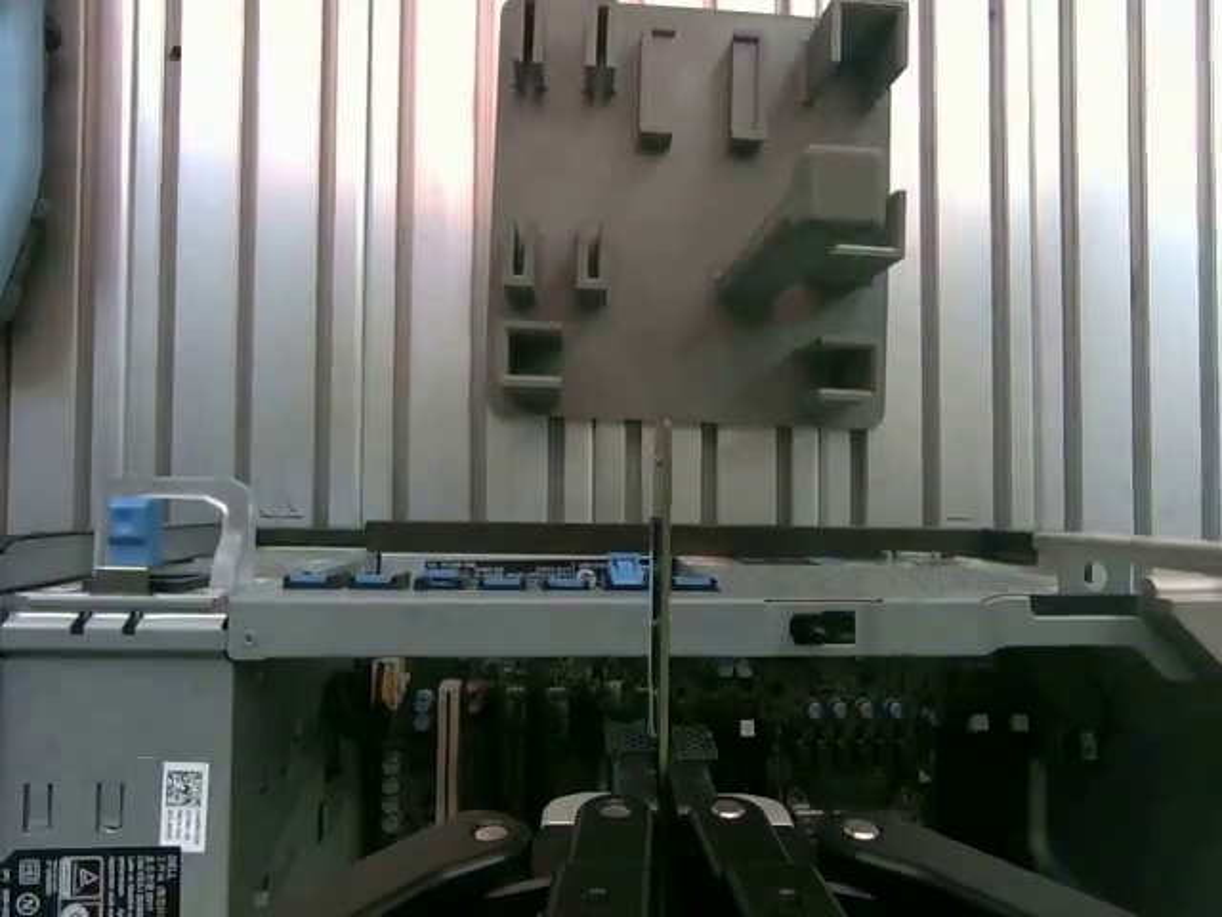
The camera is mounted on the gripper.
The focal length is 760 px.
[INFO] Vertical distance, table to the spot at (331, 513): 0.0 cm.
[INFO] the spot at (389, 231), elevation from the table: 0.0 cm.
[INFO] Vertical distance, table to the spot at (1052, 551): 6.7 cm.
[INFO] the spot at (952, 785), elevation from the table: 1.7 cm.
